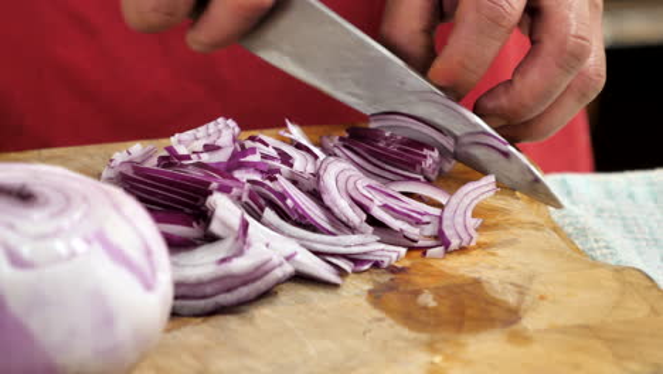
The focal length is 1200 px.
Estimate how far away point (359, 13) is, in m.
0.718
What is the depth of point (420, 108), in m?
0.582
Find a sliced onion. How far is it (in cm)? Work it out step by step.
Pixel: (269, 238)
Endpoints: (207, 203), (340, 282)
Size in pixels = √((340 - 207)² + (282 - 203)²) = 155 px
Real size ≈ 6.3 cm
Distance = focal length · real size / size in pixels = 1200 · 6.3 / 155 = 48.8 cm
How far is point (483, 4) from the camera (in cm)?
54.6
